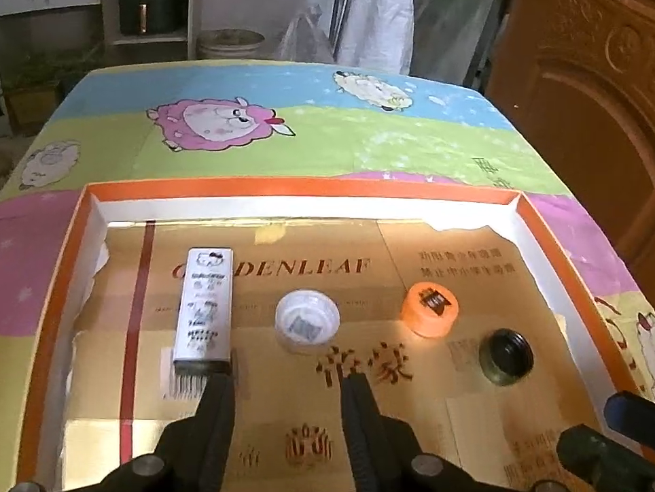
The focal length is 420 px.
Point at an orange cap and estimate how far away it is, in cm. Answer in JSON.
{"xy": [429, 310], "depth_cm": 20.5}
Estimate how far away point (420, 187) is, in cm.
26.0
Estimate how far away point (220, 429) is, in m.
0.10
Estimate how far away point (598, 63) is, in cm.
53.2
